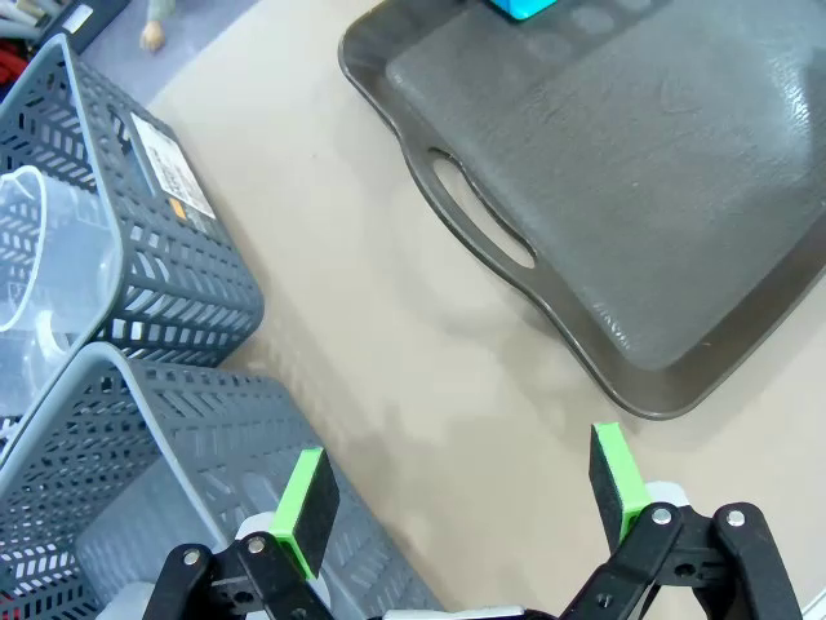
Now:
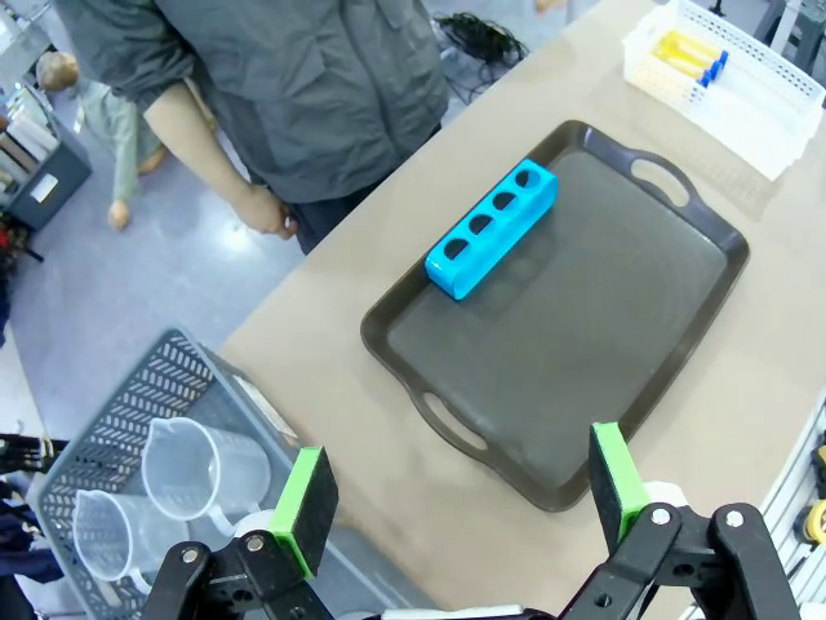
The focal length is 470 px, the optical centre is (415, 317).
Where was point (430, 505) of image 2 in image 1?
[412, 362]
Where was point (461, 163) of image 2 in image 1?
out of view
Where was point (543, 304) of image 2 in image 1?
[660, 52]
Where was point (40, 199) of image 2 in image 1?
[74, 27]
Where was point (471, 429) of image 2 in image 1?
[511, 229]
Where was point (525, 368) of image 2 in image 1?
[624, 142]
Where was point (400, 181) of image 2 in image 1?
out of view
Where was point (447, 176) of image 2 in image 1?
out of view
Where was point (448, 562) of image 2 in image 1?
[426, 474]
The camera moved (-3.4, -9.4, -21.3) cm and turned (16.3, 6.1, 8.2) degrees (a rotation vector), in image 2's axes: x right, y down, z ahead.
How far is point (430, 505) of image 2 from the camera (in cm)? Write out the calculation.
Match in image 1: (412, 362)
Lens distortion: too large to triangulate
Depth by eye ≈ 44.7 cm
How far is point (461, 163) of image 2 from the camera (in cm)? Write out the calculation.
Match in image 1: out of view, so can't triangulate
Depth by eye ≈ 57.8 cm
